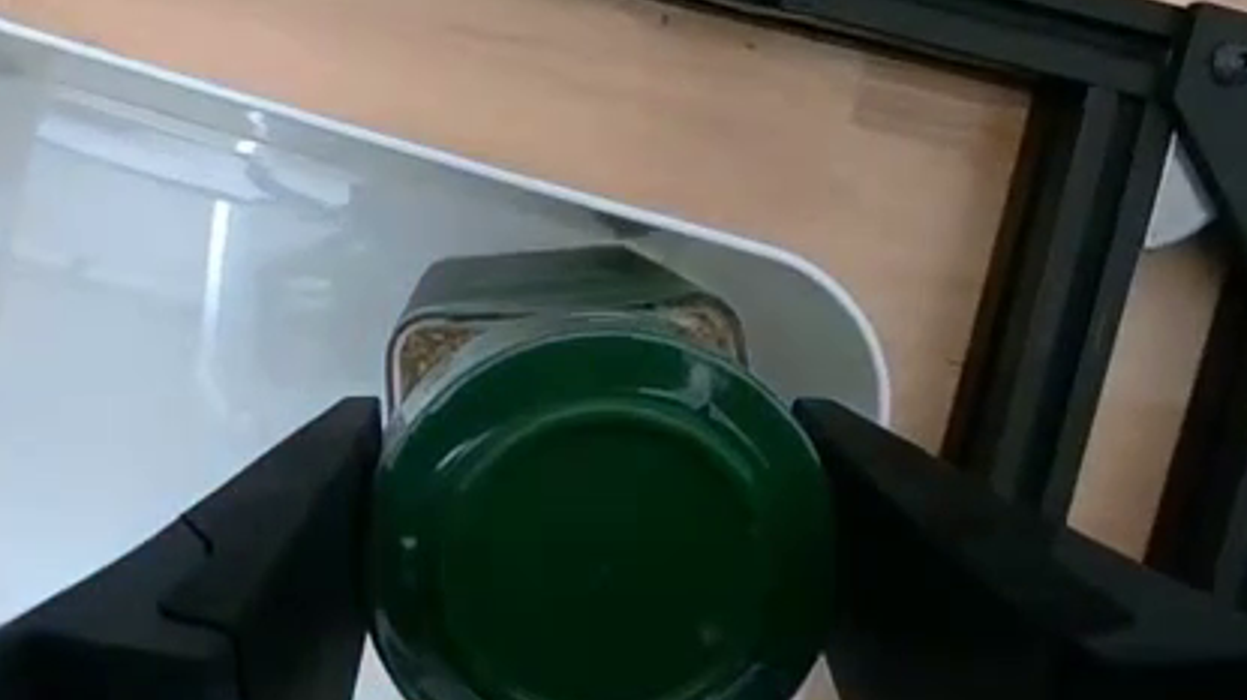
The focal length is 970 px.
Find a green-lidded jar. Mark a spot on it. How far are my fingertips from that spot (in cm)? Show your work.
Where the fingertips would meet: pixel (592, 434), depth ≈ 10.9 cm
Green-lidded jar: pixel (602, 518), depth ≈ 8.2 cm
Forward = object depth − fingertip depth = 8.2 − 10.9 = -2.7 cm
Right of the fingertips ≈ -0.2 cm
Down from the fingertips ≈ 0.3 cm
Straight-line distance = √(forward² + right² + down²) = √((-2.7)² + (-0.2)² + 0.3²) = 2.7 cm
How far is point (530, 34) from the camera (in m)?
0.210
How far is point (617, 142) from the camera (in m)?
0.213
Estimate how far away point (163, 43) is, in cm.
20.7
